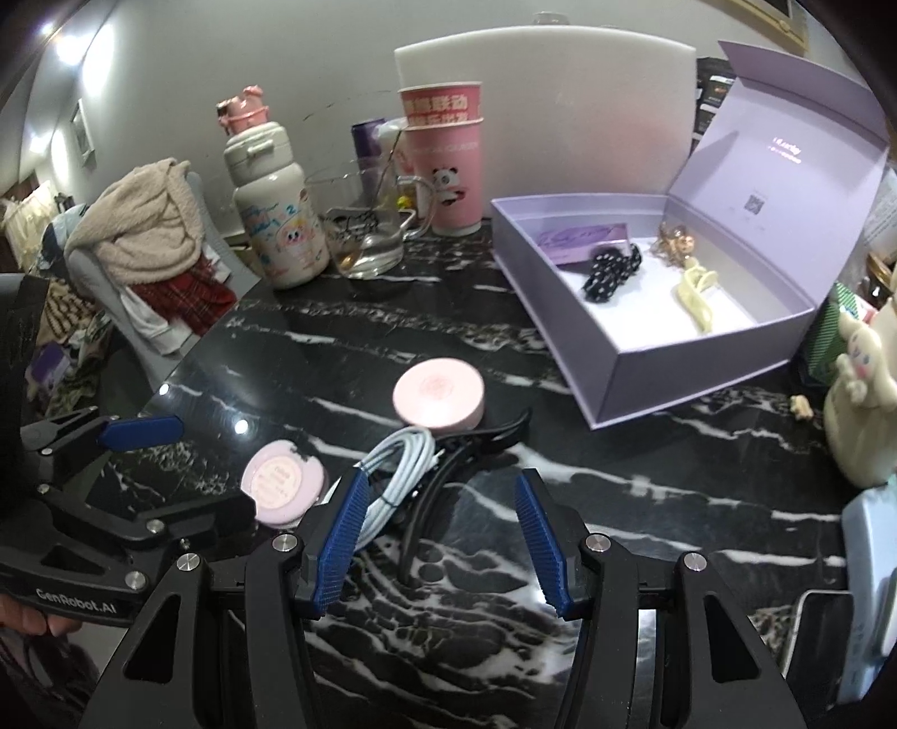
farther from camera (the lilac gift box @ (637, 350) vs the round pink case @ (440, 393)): The round pink case.
